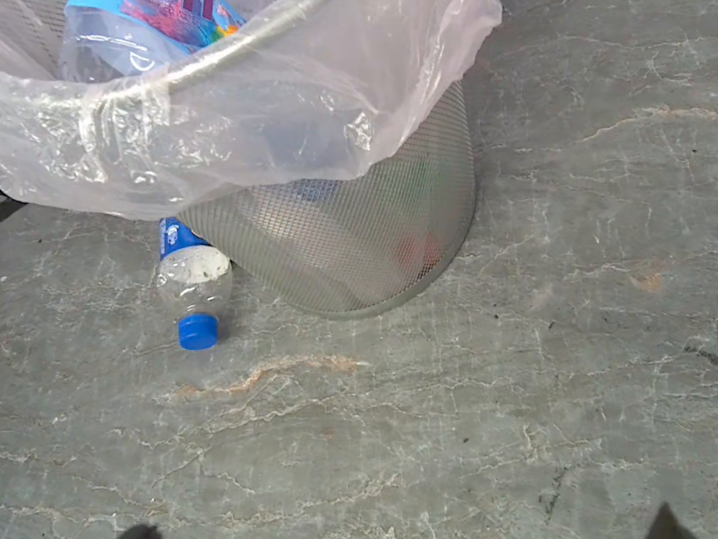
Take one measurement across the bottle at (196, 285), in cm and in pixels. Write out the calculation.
True size ~ 6.5 cm
Edges: (153, 280), (230, 290)
Size in the image = sqrt((230 - 153)**2 + (290 - 280)**2) = 78 px
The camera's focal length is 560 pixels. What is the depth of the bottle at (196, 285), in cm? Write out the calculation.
Depth = focal length * true size / size in the image = 560 * 6.5 / 78 = 46.7 cm
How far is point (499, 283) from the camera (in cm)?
44.2
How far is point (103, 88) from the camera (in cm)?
21.7
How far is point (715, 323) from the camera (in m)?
0.385
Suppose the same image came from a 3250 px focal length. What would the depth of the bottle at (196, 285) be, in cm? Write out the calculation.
Depth = focal length * true size / size in the image = 3250 * 6.5 / 78 = 270.8 cm
